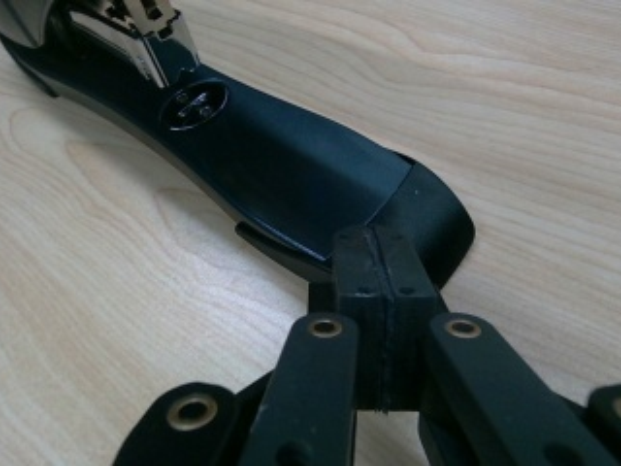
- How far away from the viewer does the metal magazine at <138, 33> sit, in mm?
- About 136 mm.
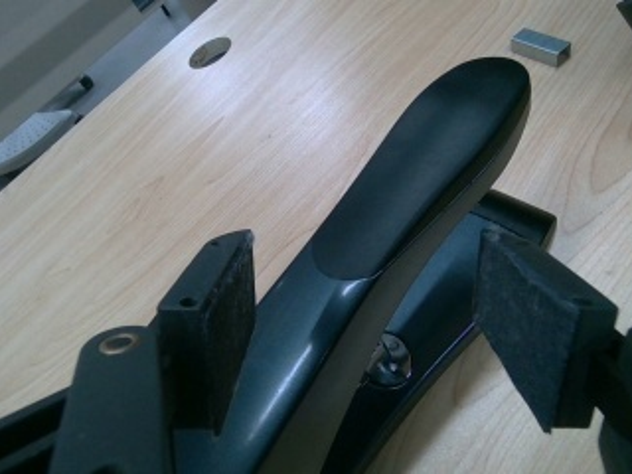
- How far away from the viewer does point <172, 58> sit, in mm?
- About 465 mm.
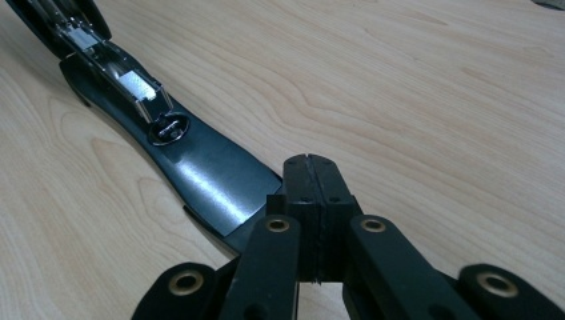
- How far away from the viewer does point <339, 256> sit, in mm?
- About 77 mm.
